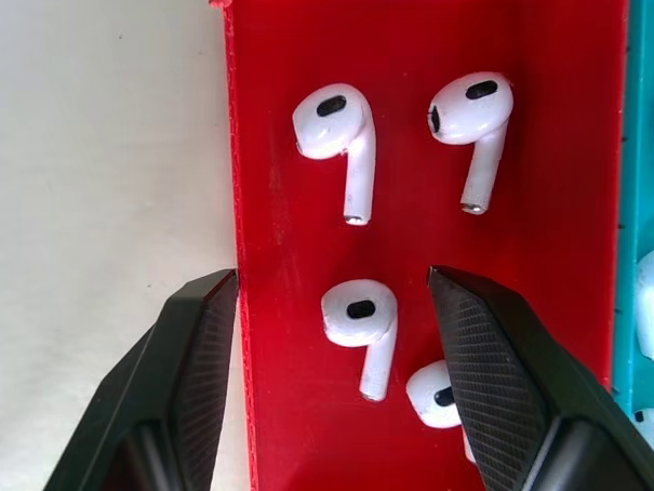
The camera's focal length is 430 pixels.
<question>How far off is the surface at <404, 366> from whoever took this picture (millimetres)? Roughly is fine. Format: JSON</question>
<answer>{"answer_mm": 121}</answer>
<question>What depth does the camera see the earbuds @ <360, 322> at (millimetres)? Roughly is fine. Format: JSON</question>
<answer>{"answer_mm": 105}</answer>
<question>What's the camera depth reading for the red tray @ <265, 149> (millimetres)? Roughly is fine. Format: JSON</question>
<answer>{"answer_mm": 113}</answer>
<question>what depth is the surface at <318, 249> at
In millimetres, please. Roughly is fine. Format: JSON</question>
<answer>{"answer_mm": 117}</answer>
